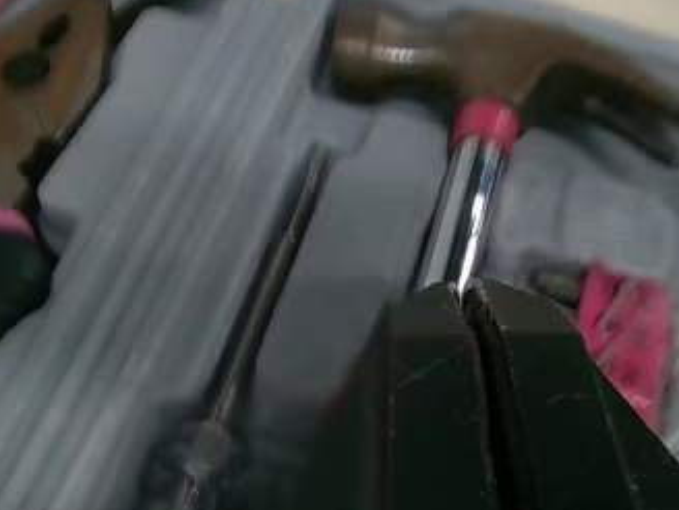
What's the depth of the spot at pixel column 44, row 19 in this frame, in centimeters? roughly 16.4 centimeters
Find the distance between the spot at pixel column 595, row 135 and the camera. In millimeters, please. roughly 167 millimeters
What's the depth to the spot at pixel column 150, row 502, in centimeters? roughly 12.1 centimeters
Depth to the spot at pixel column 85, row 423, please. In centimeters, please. roughly 12.1 centimeters
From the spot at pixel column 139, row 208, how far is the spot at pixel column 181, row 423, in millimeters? roughly 39 millimeters
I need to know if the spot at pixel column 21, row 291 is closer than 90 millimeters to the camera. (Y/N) N
